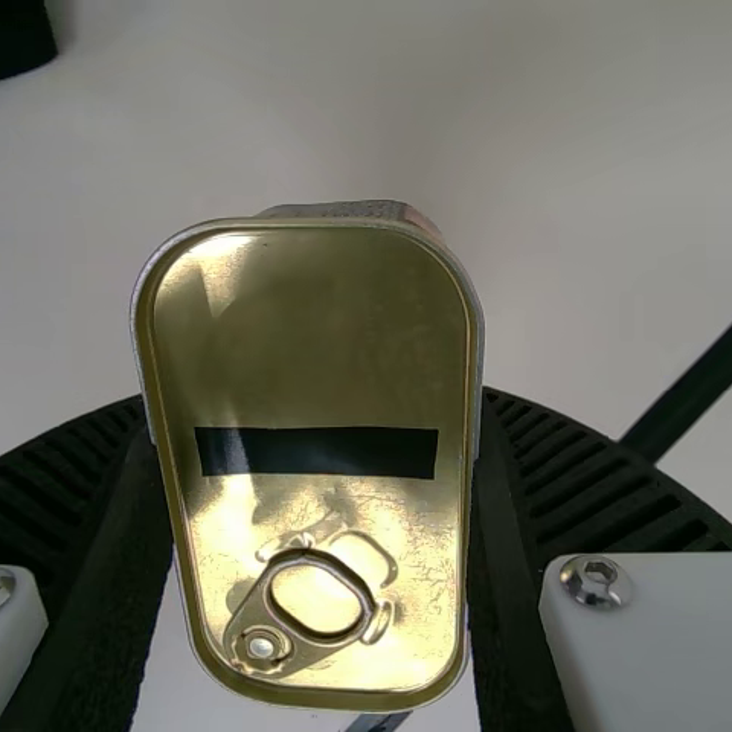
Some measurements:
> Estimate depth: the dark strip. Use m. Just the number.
0.099
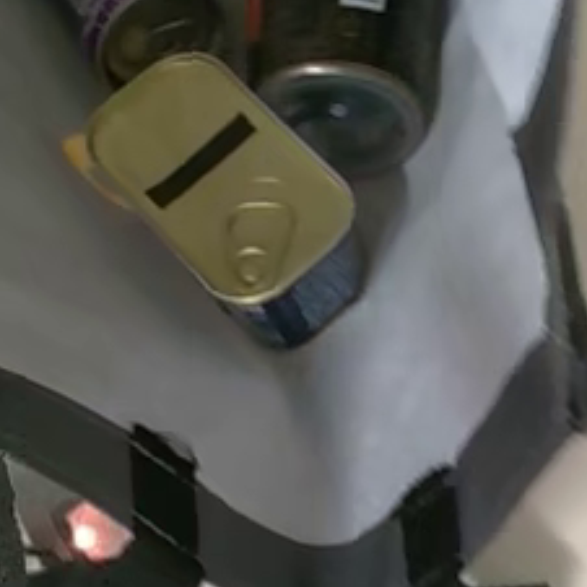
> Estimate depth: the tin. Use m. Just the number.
0.338
